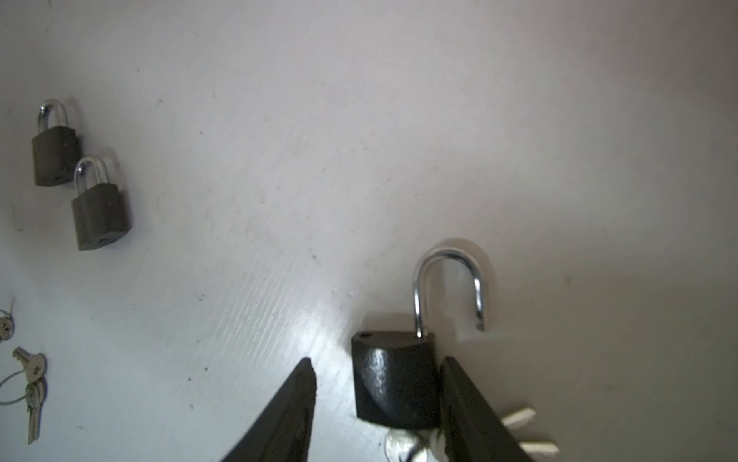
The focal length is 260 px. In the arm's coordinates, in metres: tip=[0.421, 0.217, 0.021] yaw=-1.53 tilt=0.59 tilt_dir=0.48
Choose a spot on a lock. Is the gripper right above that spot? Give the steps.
Lock: pixel (396, 368)
Where the gripper would land: (375, 372)
Error right in the picture: about 0.008 m
Error up in the picture: about 0.003 m
Picture right, in the arm's axes = (cos(yaw), sin(yaw)) = (cos(-1.53), sin(-1.53)) = (0.041, -0.999)
Picture up, in the arm's axes = (-sin(yaw), cos(yaw)) = (0.999, 0.041)
Move = error right * picture right + error up * picture up = 0.008 * (0.041, -0.999) + 0.003 * (0.999, 0.041) = (0.003, -0.008) m
Goal = tip + move = (0.421, 0.217) + (0.003, -0.008) = (0.424, 0.209) m
Length of the move = sqrt(0.003^2 + (-0.008)^2) = 0.009 m
Lined up (within 0.02 m)? 0.009 < 0.02, so yes
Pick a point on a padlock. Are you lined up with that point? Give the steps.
Padlock: pixel (101, 217)
Where the gripper would land: (375, 372)
Error right in the picture: about -0.162 m
Error up in the picture: about 0.058 m
Picture right, in the arm's axes = (cos(yaw), sin(yaw)) = (cos(-1.53), sin(-1.53)) = (0.041, -0.999)
Picture up, in the arm's axes = (-sin(yaw), cos(yaw)) = (0.999, 0.041)
Move = error right * picture right + error up * picture up = -0.162 * (0.041, -0.999) + 0.058 * (0.999, 0.041) = (0.051, 0.164) m
Goal = tip + move = (0.421, 0.217) + (0.051, 0.164) = (0.472, 0.381) m
Length of the move = sqrt(0.051^2 + 0.164^2) = 0.172 m
Lined up (within 0.02 m)? 0.172 >= 0.02, so no
